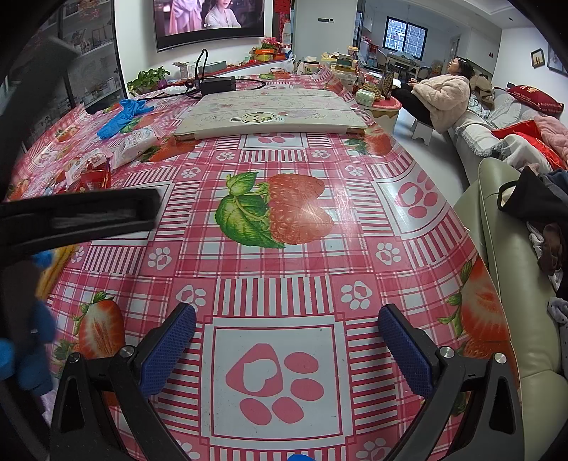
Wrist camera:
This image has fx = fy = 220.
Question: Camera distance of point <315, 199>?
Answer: 16.8 cm from the camera.

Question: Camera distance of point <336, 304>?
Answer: 11.8 cm from the camera.

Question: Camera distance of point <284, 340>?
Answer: 10.6 cm from the camera.

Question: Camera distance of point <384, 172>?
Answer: 19.4 cm from the camera.

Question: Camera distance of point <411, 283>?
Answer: 12.3 cm from the camera.

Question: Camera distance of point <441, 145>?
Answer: 152.3 cm from the camera.

